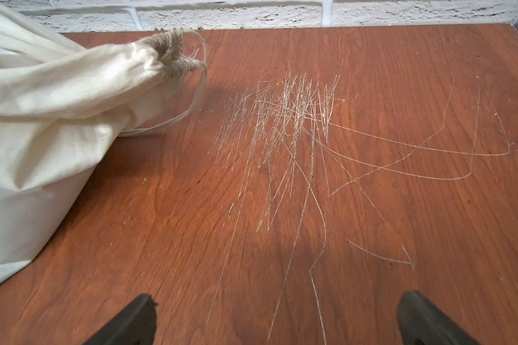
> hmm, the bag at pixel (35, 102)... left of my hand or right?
left
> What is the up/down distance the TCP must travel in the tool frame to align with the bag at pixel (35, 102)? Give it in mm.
up 55 mm
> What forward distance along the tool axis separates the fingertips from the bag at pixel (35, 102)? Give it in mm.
~68 mm
